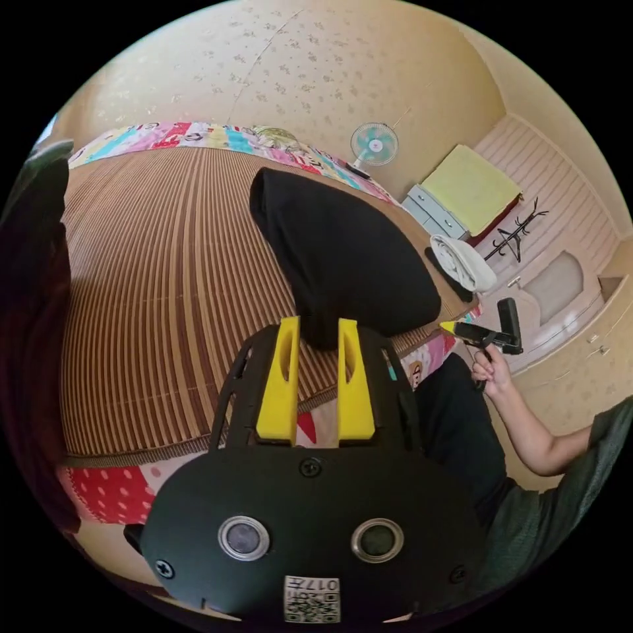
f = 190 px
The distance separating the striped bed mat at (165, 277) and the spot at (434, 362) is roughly 50.7 centimetres.
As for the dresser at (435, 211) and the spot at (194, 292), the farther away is the dresser at (435, 211).
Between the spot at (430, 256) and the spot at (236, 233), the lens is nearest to the spot at (236, 233).
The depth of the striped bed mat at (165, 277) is 17.2 centimetres.
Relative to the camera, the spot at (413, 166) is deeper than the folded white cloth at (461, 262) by 90.0 centimetres.
